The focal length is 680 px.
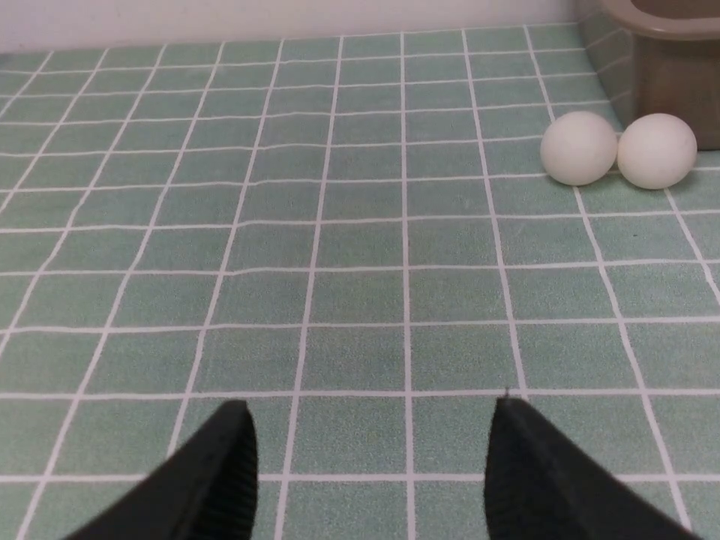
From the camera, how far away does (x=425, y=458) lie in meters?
0.26

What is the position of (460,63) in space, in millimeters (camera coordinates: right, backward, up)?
(75, -505, 153)

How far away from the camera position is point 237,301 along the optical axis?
1.092ft

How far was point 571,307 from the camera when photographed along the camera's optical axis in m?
0.32

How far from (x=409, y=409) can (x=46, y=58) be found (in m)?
0.45

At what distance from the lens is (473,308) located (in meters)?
0.32

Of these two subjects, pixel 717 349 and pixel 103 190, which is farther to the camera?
pixel 103 190

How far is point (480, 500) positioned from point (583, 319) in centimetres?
10.5

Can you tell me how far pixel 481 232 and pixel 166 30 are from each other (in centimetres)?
34.9

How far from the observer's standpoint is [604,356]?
0.29 meters

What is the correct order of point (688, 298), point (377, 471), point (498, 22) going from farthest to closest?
point (498, 22) > point (688, 298) > point (377, 471)

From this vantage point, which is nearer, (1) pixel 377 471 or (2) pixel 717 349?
(1) pixel 377 471

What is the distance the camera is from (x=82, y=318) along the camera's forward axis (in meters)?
0.33

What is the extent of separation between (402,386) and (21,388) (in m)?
0.17

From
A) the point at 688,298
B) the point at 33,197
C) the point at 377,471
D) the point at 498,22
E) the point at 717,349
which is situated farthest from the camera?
the point at 498,22

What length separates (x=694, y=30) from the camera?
320mm

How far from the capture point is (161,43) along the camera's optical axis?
1.849ft

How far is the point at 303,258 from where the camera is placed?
355mm

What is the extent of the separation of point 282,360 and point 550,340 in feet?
0.40

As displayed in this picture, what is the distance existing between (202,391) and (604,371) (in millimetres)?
173

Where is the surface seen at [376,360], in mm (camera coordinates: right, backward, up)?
(7, -301, -40)

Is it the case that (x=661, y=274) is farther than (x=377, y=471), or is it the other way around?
(x=661, y=274)

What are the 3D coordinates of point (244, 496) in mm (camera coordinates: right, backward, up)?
(-18, -106, -36)
